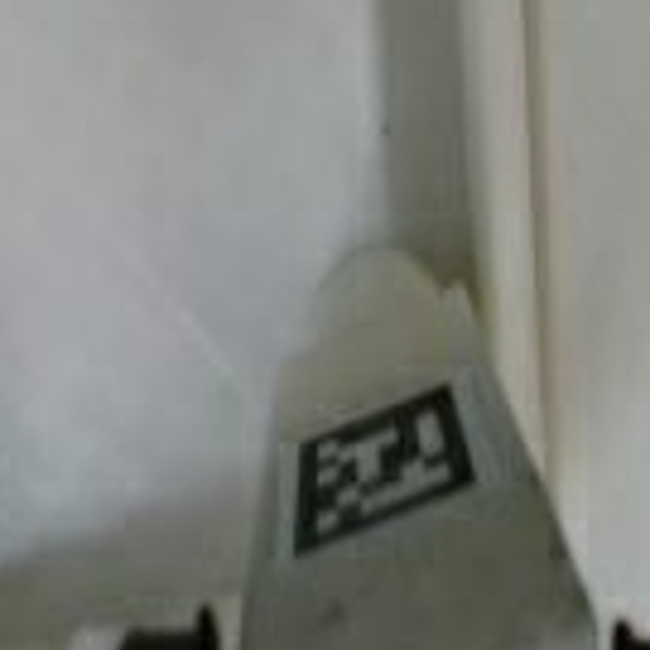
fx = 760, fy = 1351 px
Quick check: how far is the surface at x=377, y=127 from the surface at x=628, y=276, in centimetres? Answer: It comes to 4.7 cm.
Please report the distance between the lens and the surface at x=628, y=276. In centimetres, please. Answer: Estimated at 11.8 cm.
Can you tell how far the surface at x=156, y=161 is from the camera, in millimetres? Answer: Somewhere near 142 mm.
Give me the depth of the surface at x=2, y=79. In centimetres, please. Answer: I'd estimate 14.1 cm.
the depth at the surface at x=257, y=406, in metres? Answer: Close to 0.149 m.
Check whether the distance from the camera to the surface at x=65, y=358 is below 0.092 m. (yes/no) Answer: No
